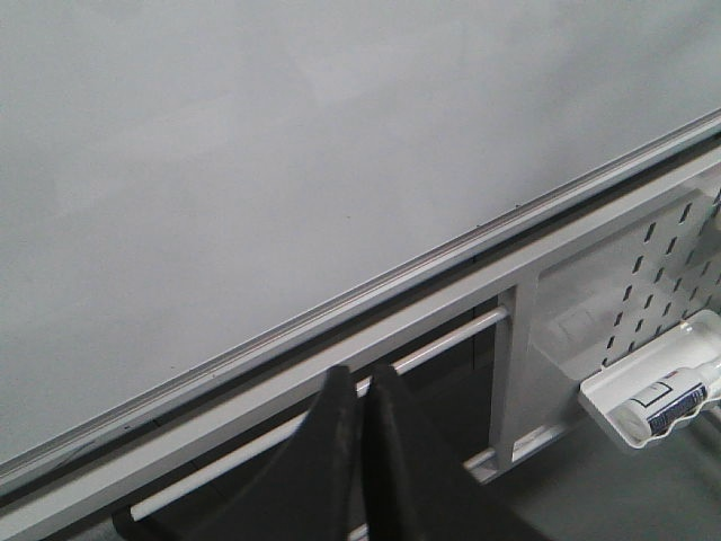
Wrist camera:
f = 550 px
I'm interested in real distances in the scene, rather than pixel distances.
How far is the spot at [247, 413] to the spot at [368, 232]? A rough figure will do. Reply in plain English. The Euclidean distance from the spot at [247, 413] to the spot at [368, 232] measures 137 millimeters.
What's the camera's distance to the spot at [83, 339]? A rough figure will do. Reply in plain English. Measured from the camera, the spot at [83, 339] is 250 millimeters away.
Compare the spot at [81, 105] with the spot at [368, 232]: which one is closer to the camera? Reply in plain English. For the spot at [81, 105] versus the spot at [368, 232], closer to the camera is the spot at [81, 105].
How much distance separates the camera from the spot at [362, 402]? A rough figure will do. Reply in plain English. The spot at [362, 402] appears at a camera distance of 106 millimeters.
